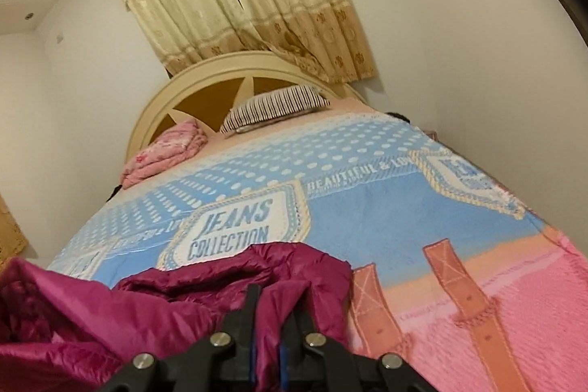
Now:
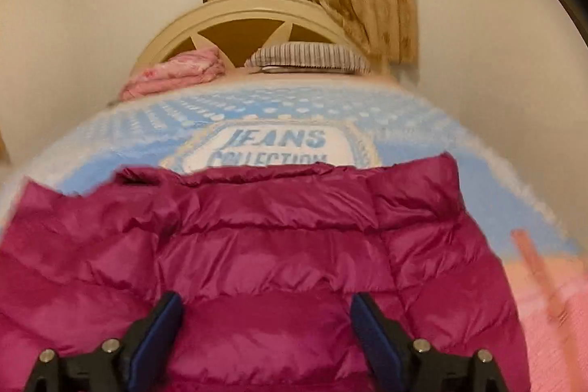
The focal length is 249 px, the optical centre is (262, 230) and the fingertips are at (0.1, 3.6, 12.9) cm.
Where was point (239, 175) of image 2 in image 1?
[197, 277]
